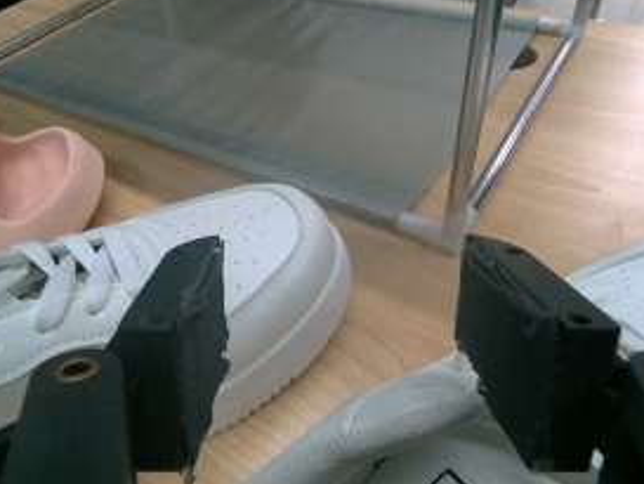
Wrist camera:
Determine whether the point at (364,348) is positioned at a distance of less than 500 mm from the camera.
yes

I need to know: is the point at (515,154) nearer the camera than the point at (298,442) is?
no

Could you work out the distance between the point at (515,154) and the point at (298,442), in mm? A rough figure will do. Just the number.
263

What depth would a depth sensor at the camera report for the point at (428,190), in mm? A rough figure will do. Just the number.
305

Farther one, the point at (572,126) or the point at (48,319)?
point at (572,126)

